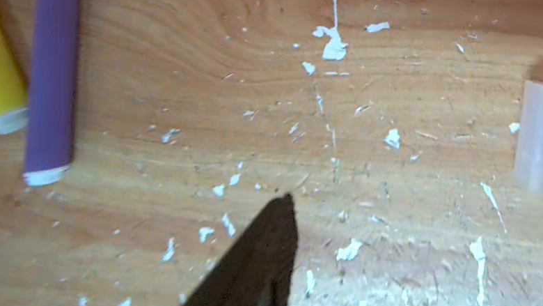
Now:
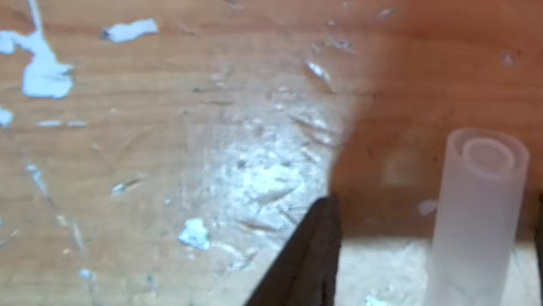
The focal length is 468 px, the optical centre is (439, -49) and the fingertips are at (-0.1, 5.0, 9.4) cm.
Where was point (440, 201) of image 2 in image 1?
[521, 119]
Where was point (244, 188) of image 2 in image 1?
[420, 113]
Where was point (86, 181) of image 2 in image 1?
[343, 105]
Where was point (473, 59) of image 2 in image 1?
[537, 45]
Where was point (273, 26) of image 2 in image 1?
[443, 26]
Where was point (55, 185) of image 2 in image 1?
[327, 107]
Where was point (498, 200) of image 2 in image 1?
out of view
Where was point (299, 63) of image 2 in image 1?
[453, 45]
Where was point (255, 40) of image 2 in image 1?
[434, 33]
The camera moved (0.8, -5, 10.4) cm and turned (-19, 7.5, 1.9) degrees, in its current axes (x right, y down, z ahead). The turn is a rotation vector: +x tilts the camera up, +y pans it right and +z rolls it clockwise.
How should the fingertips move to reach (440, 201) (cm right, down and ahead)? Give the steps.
Match in image 1: (521, 119)
Lens distortion: small
Corrected for the turn = (521, 119) rotated by (19, -7.5, -1.9) degrees = (458, -46)
Parallax in y = -46 - 201 = -247 px
Pixels from centre = -46 - (-49) = 3 px
Depth = (focal length · move down - pixels from centre · move ahead) / parallax = (468 · (-5) - 3 · 10.4) / (-247) = (-2340 - 31.2) / (-247) = -2371.2 / (-247) = 9.6 cm
Right of the camera ≈ 0.0 cm
Down from the camera ≈ 4.8 cm
From the fingertips = (right, down, depth) - fingertips = (0.0, 4.8, 9.6) - (-0.1, 5.0, 9.4) = (0.1, -0.2, 0.2) cm
Between the fingers? yes
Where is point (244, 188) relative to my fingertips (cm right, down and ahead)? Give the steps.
Match in image 1: (420, 113)
Lens distortion: small
Corrected for the turn = (420, 113) rotated by (19, -7.5, -1.9) degrees = (363, -46)
Parallax in y = -46 - 188 = -234 px
Pixels from centre = -46 - (-49) = 3 px
Depth = (focal length · move down - pixels from centre · move ahead) / parallax = (468 · (-5) - 3 · 10.4) / (-234) = (-2340 - 31.2) / (-234) = -2371.2 / (-234) = 10.1 cm
Right of the camera ≈ -4.2 cm
Down from the camera ≈ 4.8 cm
From the fingertips = (right, down, depth) - fingertips = (-4.2, 4.8, 10.1) - (-0.1, 5.0, 9.4) = (-4.1, -0.2, 0.7) cm
Between the fingers? maybe
